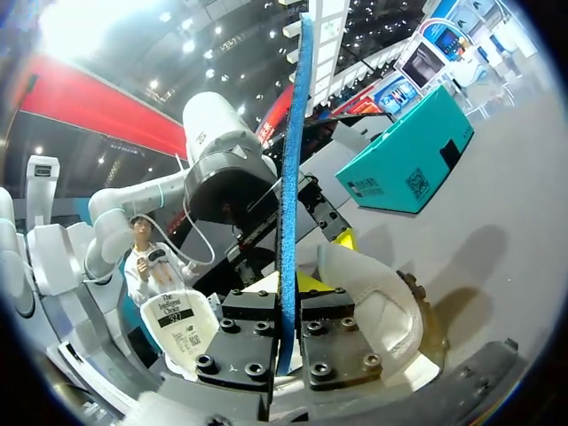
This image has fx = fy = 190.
the spot at pixel 304,287 depth estimate ... 3.7 in
viewer distance to the spot at pixel 272,66 ... 213.4 in
the spot at pixel 197,102 z distance from camera ... 10.6 in
dist the spot at pixel 197,102 to the spot at pixel 234,87 ... 255.8 in
the spot at pixel 337,224 camera range ... 6.0 in
Euclidean the spot at pixel 304,287–the spot at pixel 305,64 ... 4.9 in
